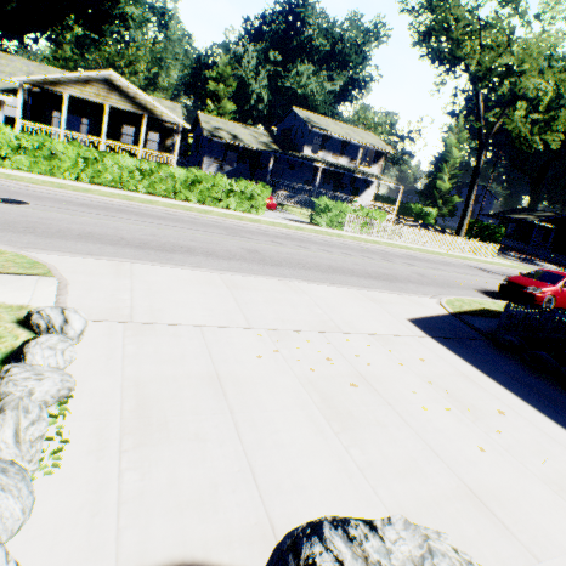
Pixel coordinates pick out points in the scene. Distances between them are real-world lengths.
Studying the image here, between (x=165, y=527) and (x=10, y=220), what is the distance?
1056 centimetres

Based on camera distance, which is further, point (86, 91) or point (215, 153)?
point (215, 153)

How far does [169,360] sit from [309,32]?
63.5 m

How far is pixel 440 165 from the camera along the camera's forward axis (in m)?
63.6

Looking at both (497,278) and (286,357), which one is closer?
(286,357)

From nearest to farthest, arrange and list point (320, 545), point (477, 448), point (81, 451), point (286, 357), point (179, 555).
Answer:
point (320, 545) < point (179, 555) < point (81, 451) < point (477, 448) < point (286, 357)

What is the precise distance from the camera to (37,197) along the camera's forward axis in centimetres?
1459

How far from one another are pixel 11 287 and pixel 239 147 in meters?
34.6

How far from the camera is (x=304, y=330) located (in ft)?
26.4

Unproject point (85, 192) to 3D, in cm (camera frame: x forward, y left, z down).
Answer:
(1725, 854, -399)

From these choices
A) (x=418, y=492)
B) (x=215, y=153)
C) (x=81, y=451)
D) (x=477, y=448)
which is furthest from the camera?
(x=215, y=153)

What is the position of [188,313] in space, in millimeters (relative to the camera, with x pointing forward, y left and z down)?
(7591, 1775, 565)

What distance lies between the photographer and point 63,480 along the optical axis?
3660mm

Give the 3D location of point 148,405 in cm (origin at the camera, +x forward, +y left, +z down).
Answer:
(486, 159, 144)

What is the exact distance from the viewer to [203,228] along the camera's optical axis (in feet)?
52.4

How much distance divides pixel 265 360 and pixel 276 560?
13.7 ft

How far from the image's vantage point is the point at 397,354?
26.2ft

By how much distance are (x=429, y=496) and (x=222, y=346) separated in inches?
146

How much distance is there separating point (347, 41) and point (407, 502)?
6447 centimetres

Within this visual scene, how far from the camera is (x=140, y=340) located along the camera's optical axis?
20.6ft

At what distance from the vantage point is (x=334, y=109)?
55312 millimetres

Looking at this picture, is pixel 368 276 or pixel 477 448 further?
pixel 368 276

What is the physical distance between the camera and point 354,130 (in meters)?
45.4
